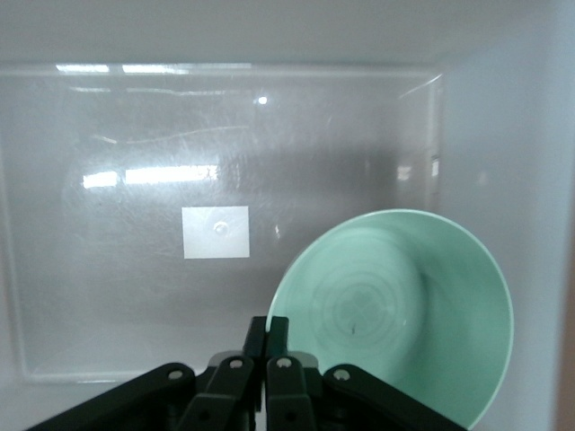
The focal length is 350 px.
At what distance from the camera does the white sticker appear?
From where the picture was taken, the white sticker is about 234mm away.

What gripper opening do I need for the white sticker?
The width of the white sticker is 44mm.

